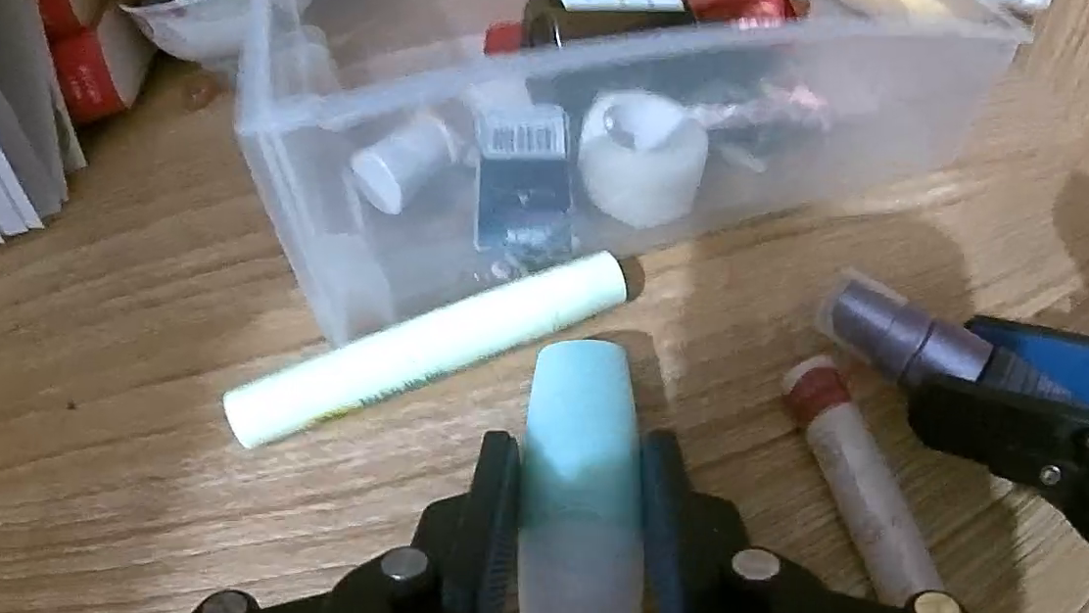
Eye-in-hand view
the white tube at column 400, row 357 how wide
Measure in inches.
0.6 inches.

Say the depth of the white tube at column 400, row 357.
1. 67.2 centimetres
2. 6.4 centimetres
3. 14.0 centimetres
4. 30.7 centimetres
3

